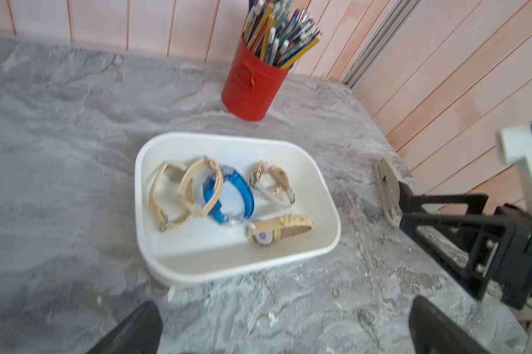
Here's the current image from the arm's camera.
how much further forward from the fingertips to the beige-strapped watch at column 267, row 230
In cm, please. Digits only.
21.0
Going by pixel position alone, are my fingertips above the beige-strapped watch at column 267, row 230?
no
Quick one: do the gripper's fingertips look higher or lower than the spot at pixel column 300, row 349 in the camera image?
higher
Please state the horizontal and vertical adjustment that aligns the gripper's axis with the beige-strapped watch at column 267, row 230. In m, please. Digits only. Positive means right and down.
[-0.024, 0.142]
